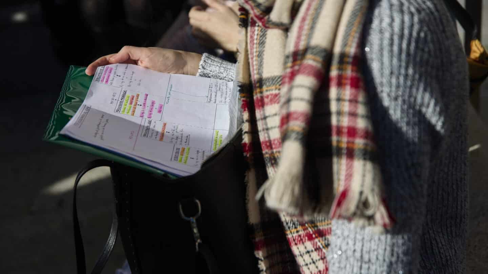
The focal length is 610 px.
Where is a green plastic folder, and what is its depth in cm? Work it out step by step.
Position in the image: (69, 109)
Edges: (60, 94), (170, 177)
Size in the image = sqrt((170 - 60)^2 + (177 - 94)^2) = 138 px
Physical size ≈ 22.7 cm
Distance = focal length * physical size / size in the image = 610 * 22.7 / 138 = 100.3 cm
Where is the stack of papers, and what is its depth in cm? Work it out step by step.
Position in the image: (154, 116)
Edges: (78, 109), (227, 124)
Size in the image = sqrt((227 - 78)^2 + (124 - 109)^2) = 150 px
Physical size ≈ 25.9 cm
Distance = focal length * physical size / size in the image = 610 * 25.9 / 150 = 105.3 cm
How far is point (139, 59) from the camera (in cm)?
115.3
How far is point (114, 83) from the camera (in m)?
1.082
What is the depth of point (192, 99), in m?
1.109
